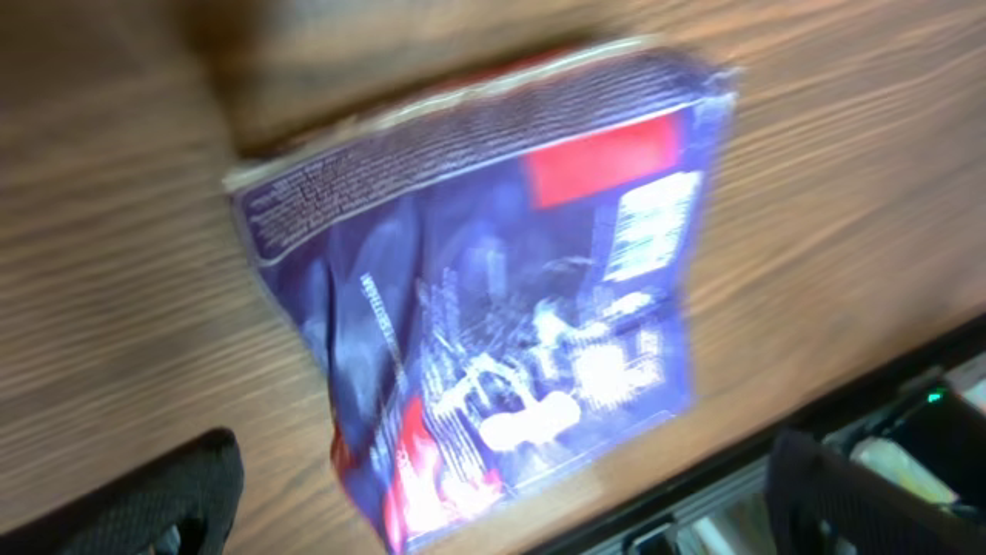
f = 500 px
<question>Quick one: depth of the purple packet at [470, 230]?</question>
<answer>11.9 centimetres.</answer>
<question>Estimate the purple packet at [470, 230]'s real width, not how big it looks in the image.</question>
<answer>10.9 centimetres.</answer>
